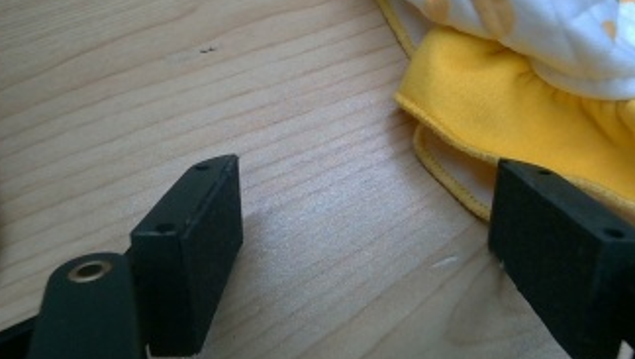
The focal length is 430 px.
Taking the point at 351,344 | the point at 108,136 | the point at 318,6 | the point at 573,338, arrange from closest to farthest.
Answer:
1. the point at 573,338
2. the point at 351,344
3. the point at 108,136
4. the point at 318,6

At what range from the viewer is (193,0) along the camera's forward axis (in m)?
0.148

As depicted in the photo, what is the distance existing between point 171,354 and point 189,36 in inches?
4.11

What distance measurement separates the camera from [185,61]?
13.4cm

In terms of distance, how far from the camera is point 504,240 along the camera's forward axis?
0.087 metres

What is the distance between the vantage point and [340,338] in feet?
0.320

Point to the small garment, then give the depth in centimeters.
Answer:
[586, 46], 9.5 centimeters

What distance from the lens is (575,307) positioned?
67 mm

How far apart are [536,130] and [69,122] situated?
130 millimetres

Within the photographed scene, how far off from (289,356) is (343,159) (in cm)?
5.2

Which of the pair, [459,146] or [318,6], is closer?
[459,146]

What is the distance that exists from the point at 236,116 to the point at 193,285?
6.7 cm

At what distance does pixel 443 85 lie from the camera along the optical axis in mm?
108

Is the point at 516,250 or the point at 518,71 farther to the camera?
the point at 518,71

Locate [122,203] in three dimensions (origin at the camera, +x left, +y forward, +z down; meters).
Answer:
(0.051, 0.112, 0.006)

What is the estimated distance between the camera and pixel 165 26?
0.142 metres

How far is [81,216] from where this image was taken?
0.361ft

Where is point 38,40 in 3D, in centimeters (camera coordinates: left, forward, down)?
(9.1, 13.8, -4.6)
